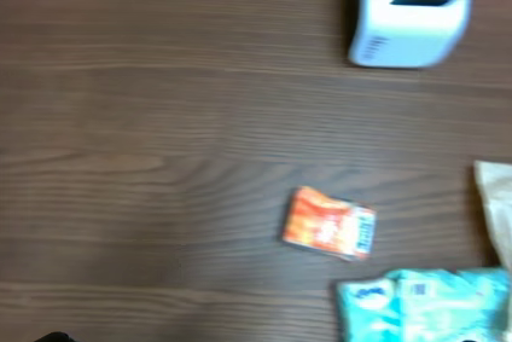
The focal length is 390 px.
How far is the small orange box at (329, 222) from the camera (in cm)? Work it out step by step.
True size ≈ 4.9 cm
Edge pixels: (322, 251), (336, 199)
Size in pixels = sqrt((336 - 322)^2 + (251 - 199)^2) = 54 px
Distance = focal length * true size / size in pixels = 390 * 4.9 / 54 = 35.4 cm
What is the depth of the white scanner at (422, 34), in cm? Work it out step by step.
True size ≈ 9.4 cm
Edge pixels: (354, 34), (461, 34)
Size in pixels = 461 - 354 = 107 px
Distance = focal length * true size / size in pixels = 390 * 9.4 / 107 = 34.3 cm
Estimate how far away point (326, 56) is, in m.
0.392
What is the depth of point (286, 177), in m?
0.379
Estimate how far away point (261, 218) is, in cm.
37.4
